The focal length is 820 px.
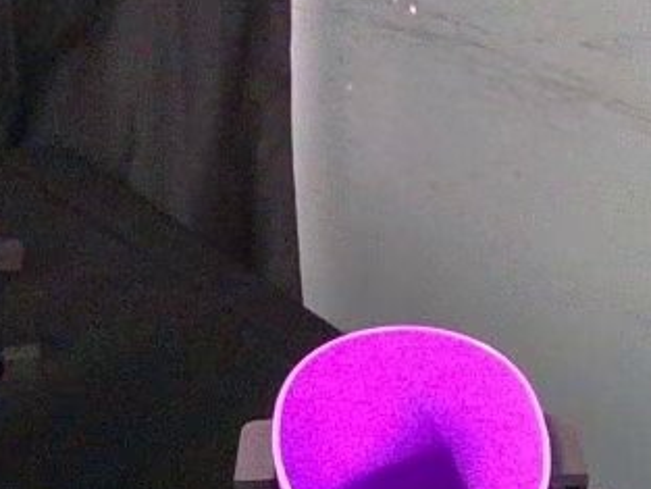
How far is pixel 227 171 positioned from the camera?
3.264 feet

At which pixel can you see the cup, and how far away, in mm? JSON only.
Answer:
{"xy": [408, 465], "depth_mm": 172}

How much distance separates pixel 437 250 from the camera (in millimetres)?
947

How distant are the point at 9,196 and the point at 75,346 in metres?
0.263

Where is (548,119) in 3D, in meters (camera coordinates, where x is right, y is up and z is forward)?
(0.217, 0.122, 0.783)

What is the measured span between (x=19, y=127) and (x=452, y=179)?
0.485 meters

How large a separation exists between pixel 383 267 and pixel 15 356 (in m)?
0.635

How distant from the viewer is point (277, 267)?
3.290 feet

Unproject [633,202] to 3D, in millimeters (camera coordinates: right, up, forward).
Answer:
(283, 39, 744)

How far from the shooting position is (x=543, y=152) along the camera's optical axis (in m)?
0.797

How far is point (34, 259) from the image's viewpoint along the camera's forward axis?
716 millimetres

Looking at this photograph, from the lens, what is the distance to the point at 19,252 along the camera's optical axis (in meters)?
0.493

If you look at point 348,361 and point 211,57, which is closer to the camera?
point 348,361

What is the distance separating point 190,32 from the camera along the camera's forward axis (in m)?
0.953

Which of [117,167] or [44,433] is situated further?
[117,167]

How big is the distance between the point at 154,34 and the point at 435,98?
0.338 m

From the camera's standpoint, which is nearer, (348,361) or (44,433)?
(348,361)

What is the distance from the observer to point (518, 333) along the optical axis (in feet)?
2.945
